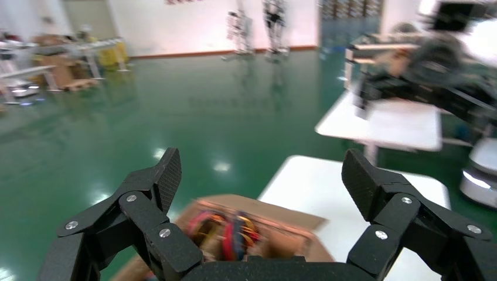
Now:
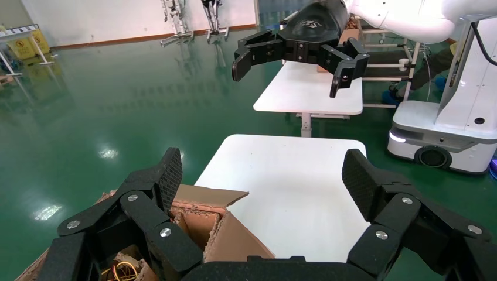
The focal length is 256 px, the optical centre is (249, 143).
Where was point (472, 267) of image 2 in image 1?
on the gripper
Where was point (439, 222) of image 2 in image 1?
on the gripper
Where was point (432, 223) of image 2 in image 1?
on the gripper
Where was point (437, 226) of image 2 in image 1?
on the gripper
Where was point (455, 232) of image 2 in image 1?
on the gripper
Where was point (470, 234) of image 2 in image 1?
on the gripper
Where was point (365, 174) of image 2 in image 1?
on the gripper
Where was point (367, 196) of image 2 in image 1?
on the gripper
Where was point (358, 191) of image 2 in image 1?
on the gripper
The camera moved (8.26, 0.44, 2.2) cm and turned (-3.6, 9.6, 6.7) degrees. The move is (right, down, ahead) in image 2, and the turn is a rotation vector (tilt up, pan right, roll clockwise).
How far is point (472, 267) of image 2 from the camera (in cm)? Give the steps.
In image 1: it moves with the camera, so can't triangulate
Depth ≈ 8.0 cm
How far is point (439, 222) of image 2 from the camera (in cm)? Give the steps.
In image 1: it moves with the camera, so can't triangulate
Depth ≈ 9.9 cm
